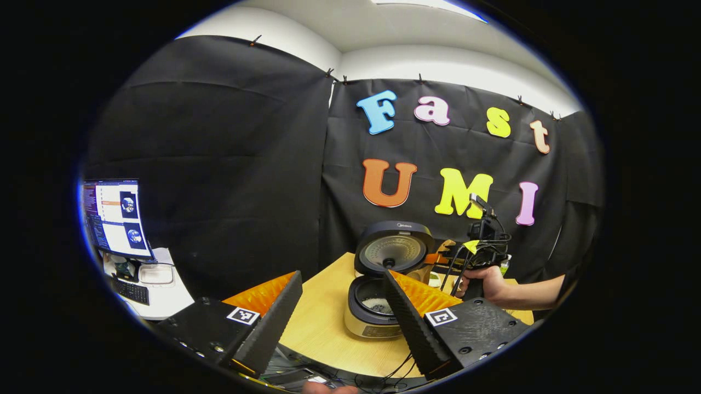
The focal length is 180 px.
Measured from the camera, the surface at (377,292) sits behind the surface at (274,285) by 39.7 cm.
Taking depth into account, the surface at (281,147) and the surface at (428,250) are 84.0 cm apart.
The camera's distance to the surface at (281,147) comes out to 82.4 cm.
